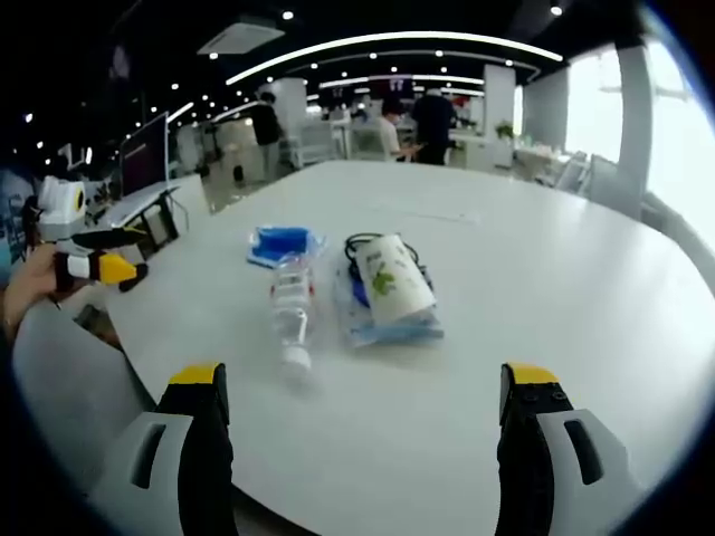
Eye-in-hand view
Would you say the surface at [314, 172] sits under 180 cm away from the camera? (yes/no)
Yes.
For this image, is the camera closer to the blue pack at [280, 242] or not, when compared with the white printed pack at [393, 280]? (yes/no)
No.
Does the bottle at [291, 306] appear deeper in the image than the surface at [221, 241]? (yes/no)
No.
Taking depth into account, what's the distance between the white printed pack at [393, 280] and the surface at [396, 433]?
Straight line: 141 mm.
